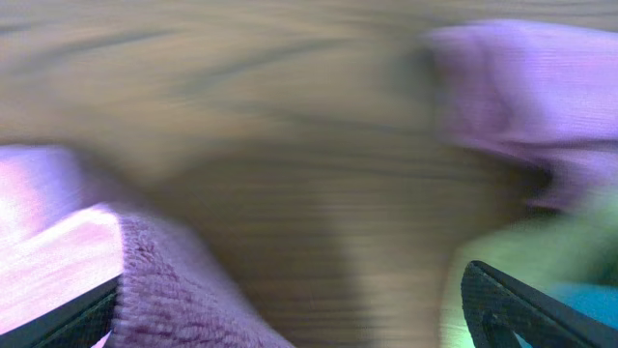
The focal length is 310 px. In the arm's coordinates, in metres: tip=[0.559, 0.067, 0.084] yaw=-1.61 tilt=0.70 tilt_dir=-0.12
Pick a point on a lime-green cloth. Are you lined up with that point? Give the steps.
Lime-green cloth: at (556, 249)
Spot straight below the gripper: (294, 274)
Error right in the picture ≈ 0.133 m
Error up in the picture ≈ 0.014 m
Picture right, in the arm's axes = (cos(yaw), sin(yaw)) = (cos(-1.61), sin(-1.61)) = (-0.039, -0.999)
Picture up, in the arm's axes = (-sin(yaw), cos(yaw)) = (0.999, -0.039)
Move = error right × picture right + error up × picture up = 0.133 × (-0.039, -0.999) + 0.014 × (0.999, -0.039) = (0.009, -0.133) m
Goal = tip + move = (0.559, 0.067) + (0.009, -0.133) = (0.568, -0.066) m
Distance to move = √(0.009² + (-0.133)²) = 0.133 m
Lined up (within 0.02 m)? 0.133 ≥ 0.02, so no
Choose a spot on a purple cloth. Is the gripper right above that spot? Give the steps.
Purple cloth: at (528, 71)
Spot straight below the gripper: (294, 274)
Error right in the picture ≈ 0.129 m
Error up in the picture ≈ 0.112 m
Picture right, in the arm's axes = (cos(yaw), sin(yaw)) = (cos(-1.61), sin(-1.61)) = (-0.039, -0.999)
Picture up, in the arm's axes = (-sin(yaw), cos(yaw)) = (0.999, -0.039)
Move = error right × picture right + error up × picture up = 0.129 × (-0.039, -0.999) + 0.112 × (0.999, -0.039) = (0.107, -0.133) m
Goal = tip + move = (0.559, 0.067) + (0.107, -0.133) = (0.666, -0.066) m
Distance to move = √(0.107² + (-0.133)²) = 0.171 m
Lined up (within 0.02 m)? 0.171 ≥ 0.02, so no
